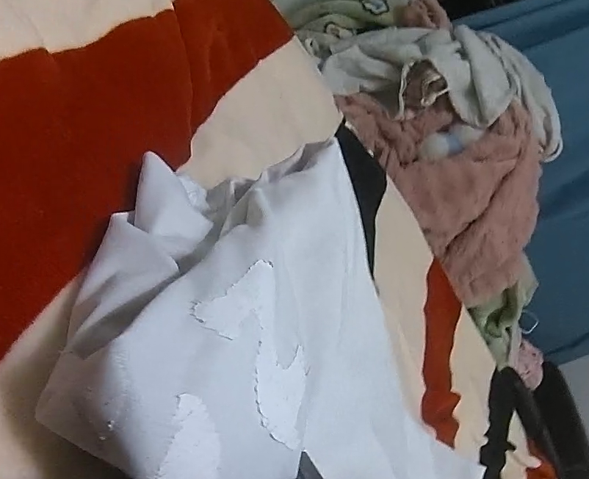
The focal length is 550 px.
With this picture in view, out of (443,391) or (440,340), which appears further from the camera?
(440,340)

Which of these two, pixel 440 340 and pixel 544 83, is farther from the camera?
pixel 544 83

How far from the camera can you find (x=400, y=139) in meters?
1.239

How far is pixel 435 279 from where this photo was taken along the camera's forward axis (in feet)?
2.206

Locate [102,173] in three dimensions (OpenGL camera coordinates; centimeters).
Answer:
(-7.3, 2.7, -20.3)

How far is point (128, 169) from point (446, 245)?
44.37 inches

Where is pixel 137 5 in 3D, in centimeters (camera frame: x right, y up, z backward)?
(-9.2, 14.8, -30.8)

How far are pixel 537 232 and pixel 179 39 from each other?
178.6 centimetres

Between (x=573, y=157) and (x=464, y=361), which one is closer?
(x=464, y=361)

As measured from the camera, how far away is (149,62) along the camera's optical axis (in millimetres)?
285

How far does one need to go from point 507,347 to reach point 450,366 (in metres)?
0.948

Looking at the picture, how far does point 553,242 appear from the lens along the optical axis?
6.089ft

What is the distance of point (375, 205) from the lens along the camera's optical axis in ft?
1.938

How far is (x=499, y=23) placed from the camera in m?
1.496

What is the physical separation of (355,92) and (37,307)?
1182mm

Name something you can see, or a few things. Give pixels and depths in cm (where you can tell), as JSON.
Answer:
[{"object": "black bag", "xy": [558, 408], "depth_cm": 180.1}, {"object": "shirt", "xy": [264, 350]}]

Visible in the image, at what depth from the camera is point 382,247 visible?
0.557 m

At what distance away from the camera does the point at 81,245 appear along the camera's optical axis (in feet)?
0.572
